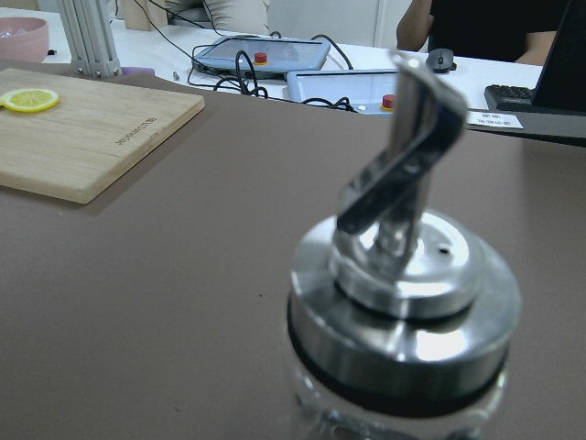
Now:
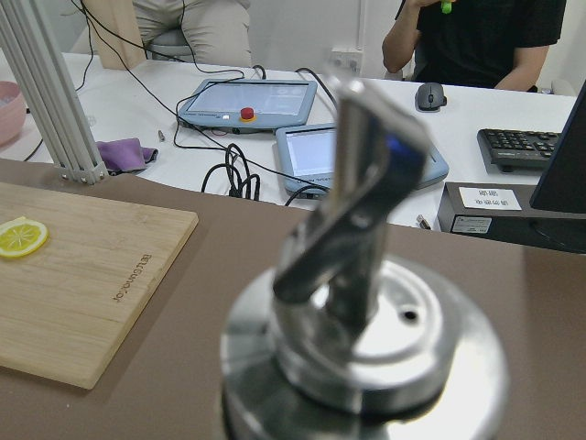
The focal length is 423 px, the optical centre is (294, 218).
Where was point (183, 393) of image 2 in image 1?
[175, 211]
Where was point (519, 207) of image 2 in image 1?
[521, 126]
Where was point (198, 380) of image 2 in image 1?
[191, 204]
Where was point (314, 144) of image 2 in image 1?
[323, 84]
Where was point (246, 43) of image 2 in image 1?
[265, 19]
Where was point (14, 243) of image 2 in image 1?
[25, 101]
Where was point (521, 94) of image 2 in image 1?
[530, 66]
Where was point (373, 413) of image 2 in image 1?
moved
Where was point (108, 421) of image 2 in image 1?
[99, 225]
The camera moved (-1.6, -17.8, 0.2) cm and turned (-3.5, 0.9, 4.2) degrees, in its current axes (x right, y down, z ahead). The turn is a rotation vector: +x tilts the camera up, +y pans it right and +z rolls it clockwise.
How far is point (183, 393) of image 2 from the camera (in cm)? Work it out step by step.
Same point in image 1: (175, 211)
Lens distortion: small
Without the rotation = (175, 211) rotated by (3.5, -0.9, -4.2) degrees = (166, 194)
Parallax in y = 194 - 393 = -199 px
Pixels from centre = 194 - 218 = -24 px
Depth = (focal length × move down - pixels from centre × move ahead) / parallax = (423 × (-17.8) - (-24) × 0.2) / (-199) = (-7529.4 - (-4.8)) / (-199) = -7524.6 / (-199) = 37.8 cm
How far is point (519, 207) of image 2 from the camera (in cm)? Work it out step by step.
Same point in image 1: (521, 126)
Lens distortion: small
Without the rotation = (521, 126) rotated by (3.5, -0.9, -4.2) degrees = (508, 83)
Parallax in y = 83 - 207 = -124 px
Pixels from centre = 83 - 218 = -135 px
Depth = (focal length × move down - pixels from centre × move ahead) / parallax = (423 × (-17.8) - (-135) × 0.2) / (-124) = (-7529.4 - (-27)) / (-124) = -7502.4 / (-124) = 60.5 cm
